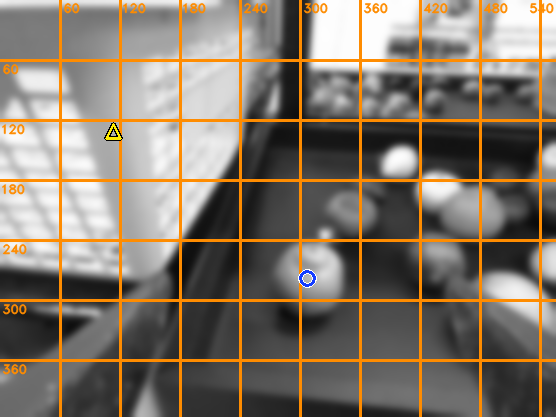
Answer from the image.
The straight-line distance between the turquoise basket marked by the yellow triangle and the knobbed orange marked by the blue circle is 0.290 metres.
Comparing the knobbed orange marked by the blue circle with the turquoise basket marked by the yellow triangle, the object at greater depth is the knobbed orange.
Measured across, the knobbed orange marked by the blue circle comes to 0.098 metres.
